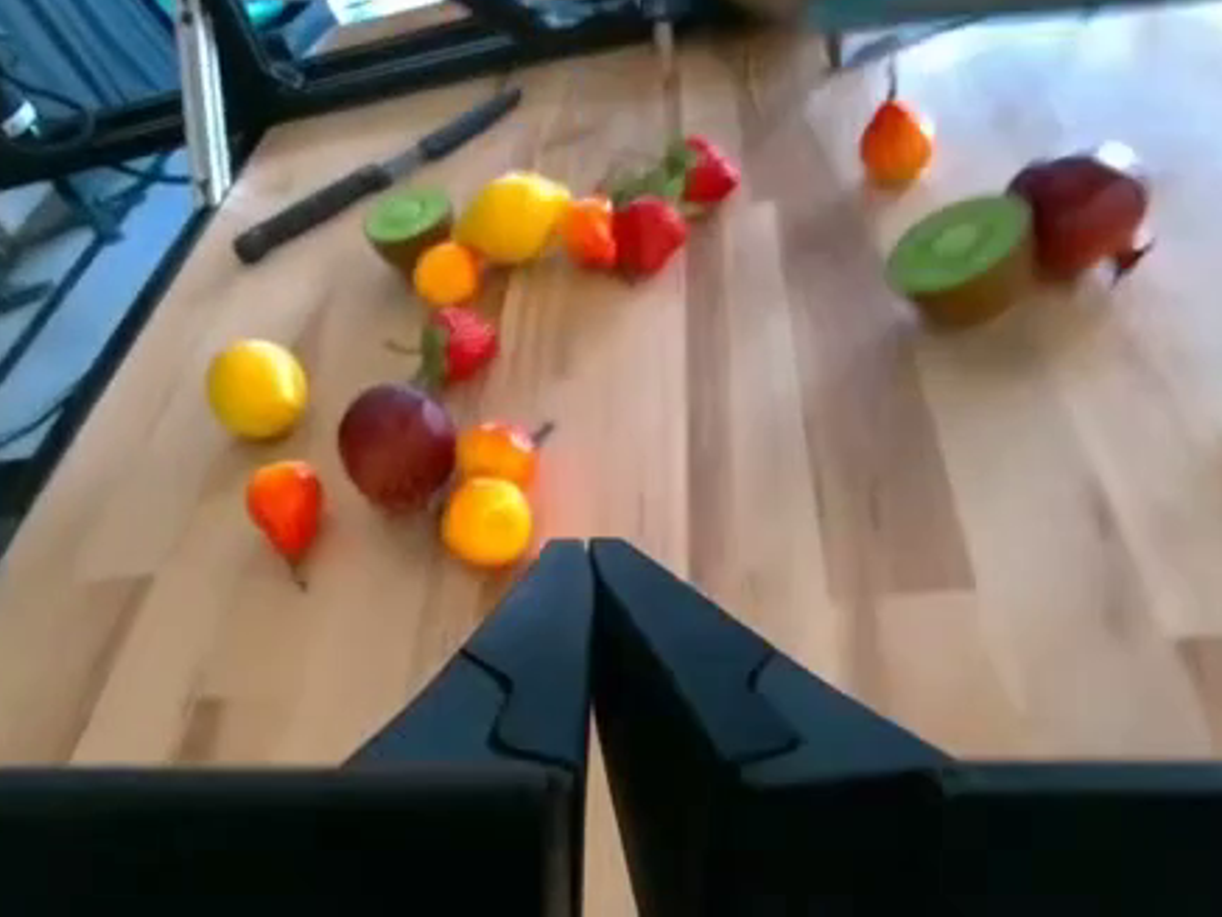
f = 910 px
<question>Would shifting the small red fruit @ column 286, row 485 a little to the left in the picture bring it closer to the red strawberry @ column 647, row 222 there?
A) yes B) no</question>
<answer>B</answer>
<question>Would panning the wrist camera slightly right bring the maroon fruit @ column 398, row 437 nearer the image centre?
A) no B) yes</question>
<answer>A</answer>
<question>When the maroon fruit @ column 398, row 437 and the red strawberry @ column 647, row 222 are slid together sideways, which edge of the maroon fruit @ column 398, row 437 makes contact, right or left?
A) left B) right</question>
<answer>B</answer>
